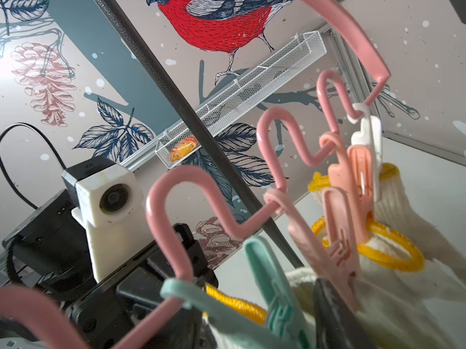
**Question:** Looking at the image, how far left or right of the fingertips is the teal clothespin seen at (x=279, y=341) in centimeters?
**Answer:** Right by 0.9 cm.

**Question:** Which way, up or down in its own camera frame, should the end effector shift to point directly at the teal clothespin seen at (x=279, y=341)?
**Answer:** Down.

